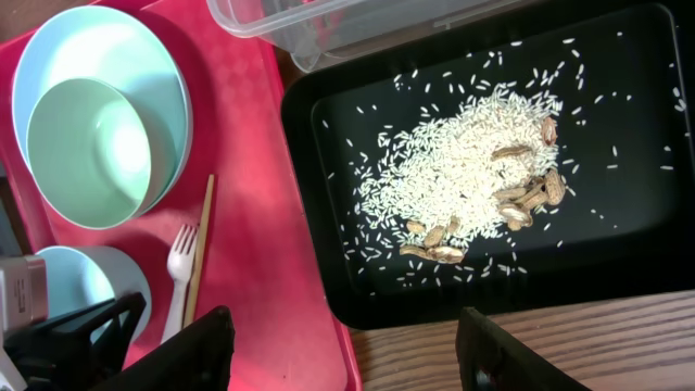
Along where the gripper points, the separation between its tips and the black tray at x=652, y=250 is 13.4 cm.
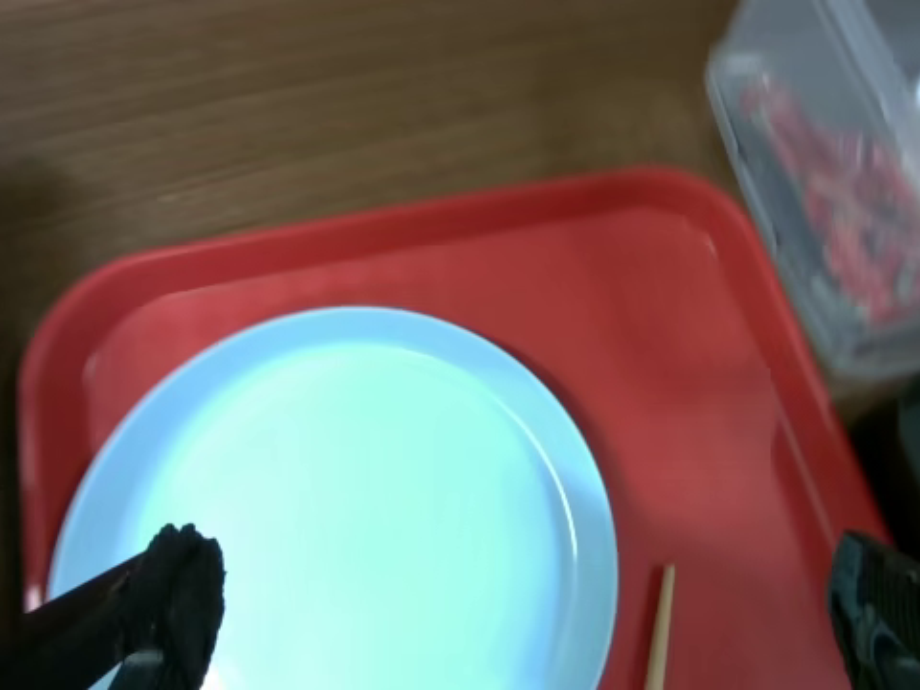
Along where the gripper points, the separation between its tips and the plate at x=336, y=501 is 10.8 cm.
